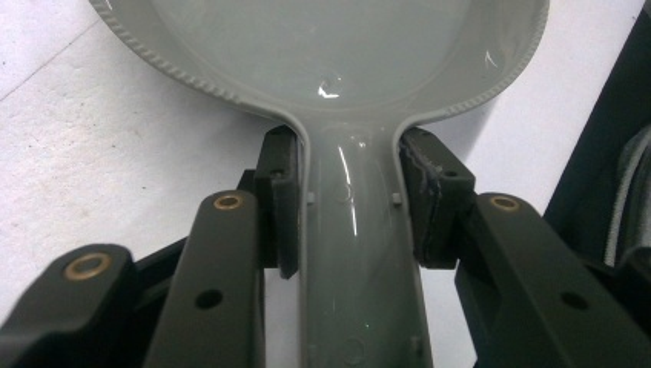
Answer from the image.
camera depth of the surface at (489,140):
14.9 cm
depth difference (the surface at (493,77) farther than the surface at (209,230)):
5.0 cm
3D distance between the surface at (16,140) and the surface at (209,230):
9.9 cm
the surface at (16,140) observed depth:
11.5 cm
